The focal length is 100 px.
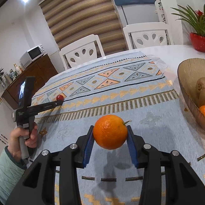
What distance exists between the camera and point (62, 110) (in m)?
0.30

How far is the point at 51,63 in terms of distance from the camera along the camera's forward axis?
1.68 meters

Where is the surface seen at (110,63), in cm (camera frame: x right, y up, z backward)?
(3.7, 18.1, -42.5)

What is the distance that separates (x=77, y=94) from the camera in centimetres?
32.9

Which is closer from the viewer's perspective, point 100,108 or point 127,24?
point 100,108

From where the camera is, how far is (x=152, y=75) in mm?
257

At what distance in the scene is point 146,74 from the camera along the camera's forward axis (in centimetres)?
27.0

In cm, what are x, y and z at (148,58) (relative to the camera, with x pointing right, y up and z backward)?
(18.3, 18.2, -33.7)

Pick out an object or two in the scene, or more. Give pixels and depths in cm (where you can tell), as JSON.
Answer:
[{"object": "microwave", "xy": [34, 54], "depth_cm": 127.3}, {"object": "bench", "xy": [170, 53], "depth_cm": 35.4}, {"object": "red pot", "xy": [199, 42]}]

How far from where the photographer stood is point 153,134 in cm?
14.6

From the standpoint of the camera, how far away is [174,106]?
0.16 metres

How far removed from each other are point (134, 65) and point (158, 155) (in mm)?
330

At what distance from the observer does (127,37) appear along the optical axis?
1.820 feet

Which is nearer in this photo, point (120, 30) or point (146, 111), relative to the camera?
point (146, 111)

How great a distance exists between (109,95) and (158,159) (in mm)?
220

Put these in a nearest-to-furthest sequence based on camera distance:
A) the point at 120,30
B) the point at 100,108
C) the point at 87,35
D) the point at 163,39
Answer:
1. the point at 100,108
2. the point at 163,39
3. the point at 120,30
4. the point at 87,35

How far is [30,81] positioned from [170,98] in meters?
0.34

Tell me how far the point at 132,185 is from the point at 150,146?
88 mm
